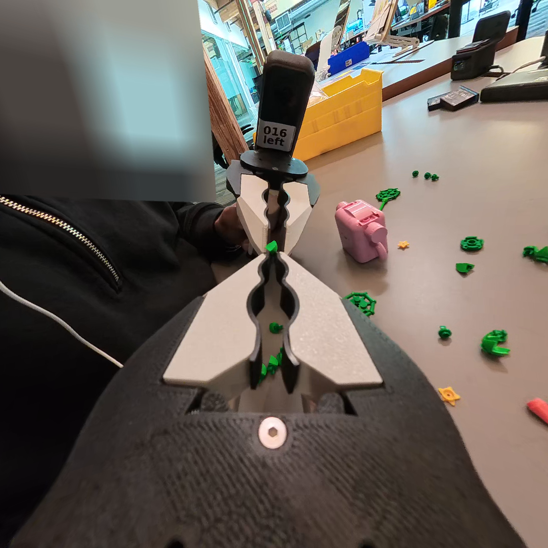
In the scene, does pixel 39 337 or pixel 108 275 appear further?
pixel 108 275

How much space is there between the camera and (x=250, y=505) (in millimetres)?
40

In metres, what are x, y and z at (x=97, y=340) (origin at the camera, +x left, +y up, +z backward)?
(0.138, -0.052, -0.180)

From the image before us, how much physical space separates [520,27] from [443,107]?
2926 mm

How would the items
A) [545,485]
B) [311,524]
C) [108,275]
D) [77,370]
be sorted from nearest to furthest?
[311,524] < [545,485] < [77,370] < [108,275]

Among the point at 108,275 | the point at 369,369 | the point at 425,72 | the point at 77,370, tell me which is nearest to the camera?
the point at 369,369

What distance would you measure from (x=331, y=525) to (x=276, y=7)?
24.005 feet

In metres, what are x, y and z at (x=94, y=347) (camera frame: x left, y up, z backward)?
(0.131, -0.054, -0.168)

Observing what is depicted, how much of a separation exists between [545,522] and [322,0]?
23.324 ft

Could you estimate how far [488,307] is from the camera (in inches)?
6.51

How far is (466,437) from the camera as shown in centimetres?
12.3

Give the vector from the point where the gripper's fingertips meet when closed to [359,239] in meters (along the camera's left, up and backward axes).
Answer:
(-0.083, 0.019, -0.070)

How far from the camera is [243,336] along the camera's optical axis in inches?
3.04

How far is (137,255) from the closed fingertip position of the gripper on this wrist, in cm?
18.2

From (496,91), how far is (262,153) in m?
0.437

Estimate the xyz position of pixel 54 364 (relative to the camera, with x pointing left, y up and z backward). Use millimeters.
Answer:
(146, -60, -153)

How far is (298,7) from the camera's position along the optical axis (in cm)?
470.1

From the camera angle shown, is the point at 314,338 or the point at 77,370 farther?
the point at 77,370

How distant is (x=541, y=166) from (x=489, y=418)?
0.281m

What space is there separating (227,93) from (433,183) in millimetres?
6150

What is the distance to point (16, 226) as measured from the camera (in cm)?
16.5

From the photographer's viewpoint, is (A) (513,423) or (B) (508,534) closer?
(B) (508,534)

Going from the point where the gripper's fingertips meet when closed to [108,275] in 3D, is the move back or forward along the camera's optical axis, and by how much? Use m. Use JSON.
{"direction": "forward", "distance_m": 0.058}

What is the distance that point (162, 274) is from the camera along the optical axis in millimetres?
279

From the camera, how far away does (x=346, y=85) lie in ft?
2.011

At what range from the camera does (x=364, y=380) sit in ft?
0.211

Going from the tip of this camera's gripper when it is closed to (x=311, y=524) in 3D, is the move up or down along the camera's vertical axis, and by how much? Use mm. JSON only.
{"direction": "down", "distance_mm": 56}
